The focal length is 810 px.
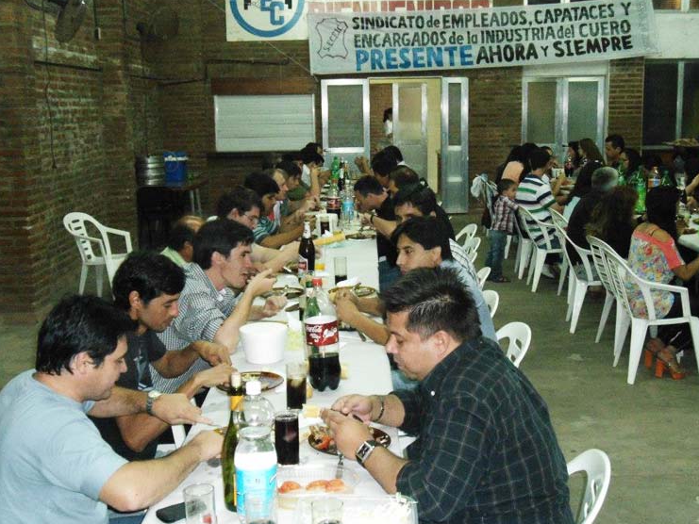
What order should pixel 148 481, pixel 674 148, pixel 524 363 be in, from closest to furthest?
1. pixel 148 481
2. pixel 524 363
3. pixel 674 148

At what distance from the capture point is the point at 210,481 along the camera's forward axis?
90.6 inches

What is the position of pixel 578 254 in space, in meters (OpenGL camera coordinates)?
(1.97, 0.06, -6.98)

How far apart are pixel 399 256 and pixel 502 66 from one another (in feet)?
30.3

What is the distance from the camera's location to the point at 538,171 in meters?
7.97

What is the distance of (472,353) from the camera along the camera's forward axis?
2.18m

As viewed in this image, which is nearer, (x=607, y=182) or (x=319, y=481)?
(x=319, y=481)

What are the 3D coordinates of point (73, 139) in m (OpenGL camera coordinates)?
(-2.80, 1.24, -8.28)

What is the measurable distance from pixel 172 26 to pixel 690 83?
8.07 m

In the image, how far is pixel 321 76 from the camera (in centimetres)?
1260

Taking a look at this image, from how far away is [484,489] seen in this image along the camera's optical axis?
210cm

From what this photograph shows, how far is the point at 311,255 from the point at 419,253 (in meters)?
1.33

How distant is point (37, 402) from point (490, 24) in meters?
11.1

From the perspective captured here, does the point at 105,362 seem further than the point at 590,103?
No

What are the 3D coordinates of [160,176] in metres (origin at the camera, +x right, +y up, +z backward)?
(-2.45, 1.11, -10.58)

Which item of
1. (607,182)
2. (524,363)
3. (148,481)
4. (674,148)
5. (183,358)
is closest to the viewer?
(148,481)

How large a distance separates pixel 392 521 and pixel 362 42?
35.8 feet

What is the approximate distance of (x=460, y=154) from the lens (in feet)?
42.3

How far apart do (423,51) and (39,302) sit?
286 inches

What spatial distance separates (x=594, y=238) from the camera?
18.8 feet

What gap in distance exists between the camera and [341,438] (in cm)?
232

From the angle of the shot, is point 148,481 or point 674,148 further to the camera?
point 674,148

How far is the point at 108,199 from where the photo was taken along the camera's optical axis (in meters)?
9.57
